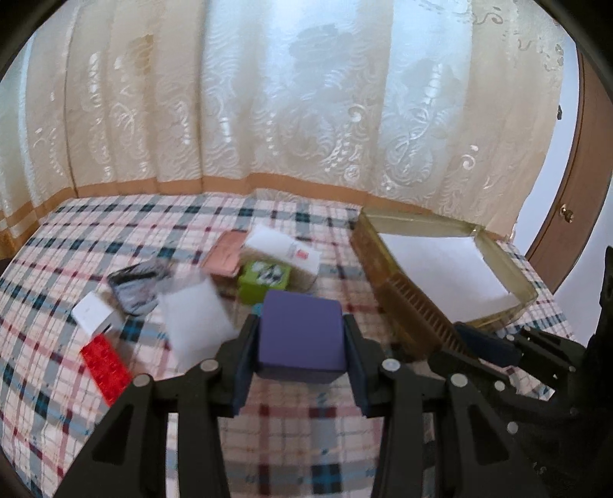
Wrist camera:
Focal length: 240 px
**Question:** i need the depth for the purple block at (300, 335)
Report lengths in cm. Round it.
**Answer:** I'd say 10 cm.

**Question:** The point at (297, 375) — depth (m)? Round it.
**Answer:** Around 0.09 m.

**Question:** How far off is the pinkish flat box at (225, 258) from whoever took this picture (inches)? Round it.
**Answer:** It's 9 in away.

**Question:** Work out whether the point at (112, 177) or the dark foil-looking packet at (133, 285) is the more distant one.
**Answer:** Farther: the point at (112, 177)

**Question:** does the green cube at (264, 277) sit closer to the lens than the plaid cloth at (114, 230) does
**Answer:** Yes.

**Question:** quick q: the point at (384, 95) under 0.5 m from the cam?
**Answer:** Yes.

